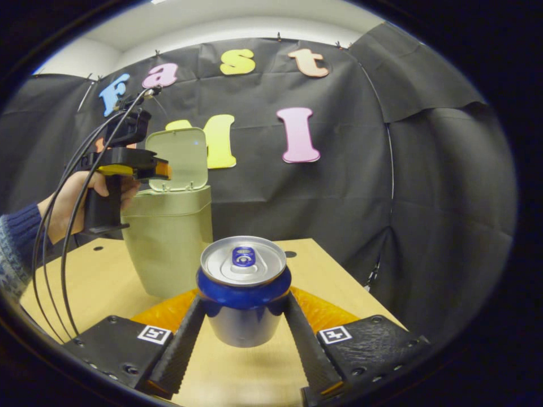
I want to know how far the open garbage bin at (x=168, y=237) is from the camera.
It's roughly 31.1 cm from the lens.
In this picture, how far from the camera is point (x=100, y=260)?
43.2 cm, roughly.
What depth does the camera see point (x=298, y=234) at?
Its depth is about 82.2 cm.
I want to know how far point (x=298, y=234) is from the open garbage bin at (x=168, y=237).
It's about 61.5 cm.
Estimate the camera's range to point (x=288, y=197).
79.1 cm.
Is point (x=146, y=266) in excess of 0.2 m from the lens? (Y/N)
Y
